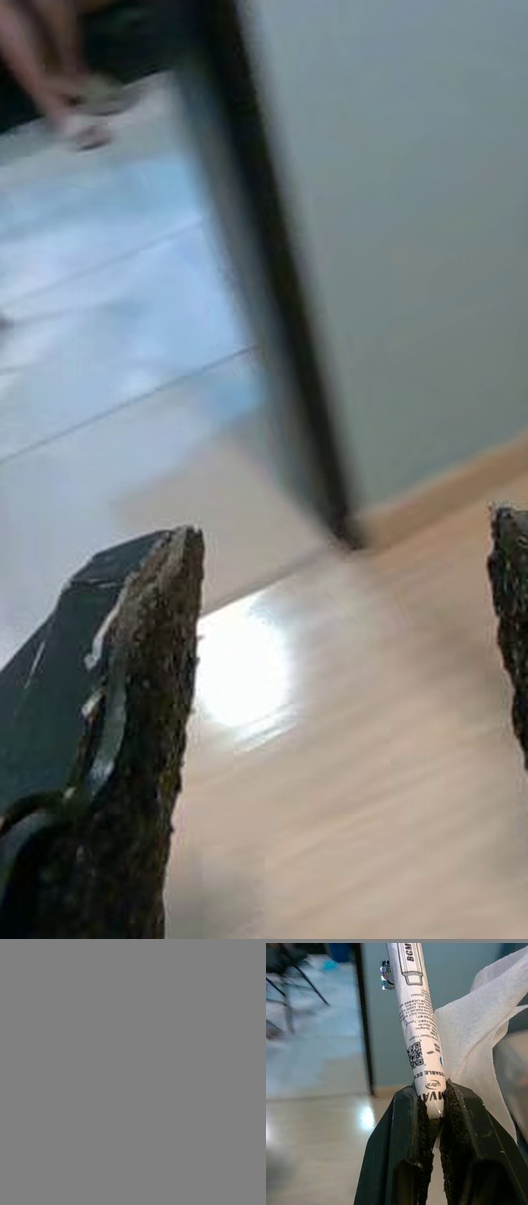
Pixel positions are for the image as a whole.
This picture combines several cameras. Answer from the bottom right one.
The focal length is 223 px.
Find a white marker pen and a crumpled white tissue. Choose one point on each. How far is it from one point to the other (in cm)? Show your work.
White marker pen: pixel (415, 1019), depth ≈ 10.0 cm
Crumpled white tissue: pixel (489, 1036), depth ≈ 11.5 cm
Gap across the image ≈ 3.9 cm
Depth gap = 11.5 - 10.0 = 1.5 cm
Total distance = √(gap across the image² + depth gap²) = √(3.9² + 1.5²) = 4.2 cm
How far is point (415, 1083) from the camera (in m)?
0.087
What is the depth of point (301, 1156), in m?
0.824
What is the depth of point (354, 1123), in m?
0.916
